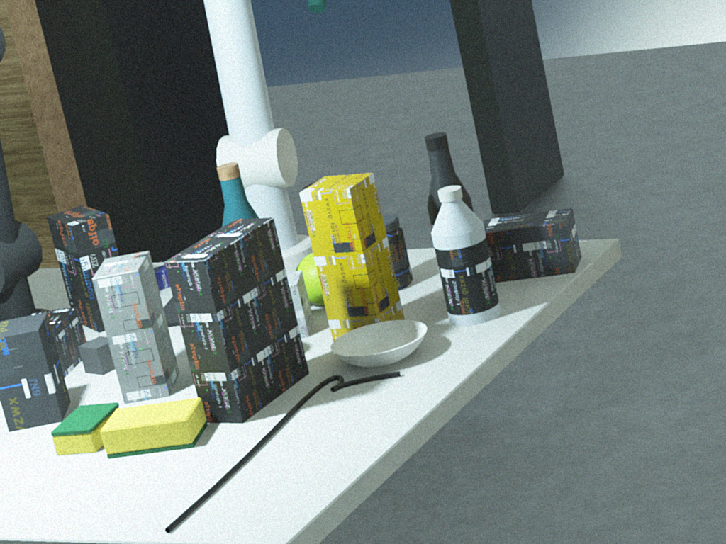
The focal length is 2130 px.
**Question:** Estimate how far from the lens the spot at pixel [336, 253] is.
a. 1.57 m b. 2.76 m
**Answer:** b. 2.76 m

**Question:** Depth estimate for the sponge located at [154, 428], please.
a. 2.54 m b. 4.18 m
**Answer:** a. 2.54 m

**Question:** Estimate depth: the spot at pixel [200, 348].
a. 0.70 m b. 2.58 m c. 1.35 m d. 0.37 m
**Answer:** b. 2.58 m

